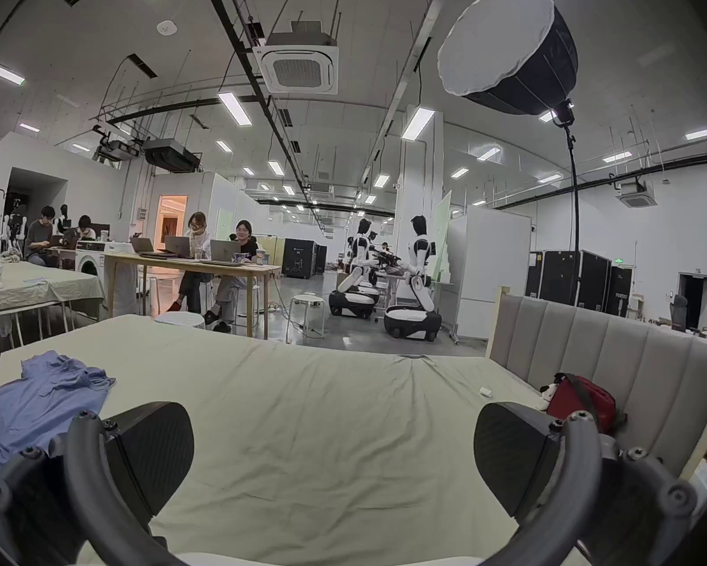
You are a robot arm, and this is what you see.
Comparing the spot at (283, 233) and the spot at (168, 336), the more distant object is the spot at (283, 233).
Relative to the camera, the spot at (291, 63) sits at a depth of 7.4 ft.
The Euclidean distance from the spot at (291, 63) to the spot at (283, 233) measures 21.2 ft.
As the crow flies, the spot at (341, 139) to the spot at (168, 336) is 26.4 ft.
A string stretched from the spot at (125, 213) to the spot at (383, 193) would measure 27.4 ft.
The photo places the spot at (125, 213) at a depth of 16.7 ft.
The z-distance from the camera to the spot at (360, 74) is 14.2 ft.
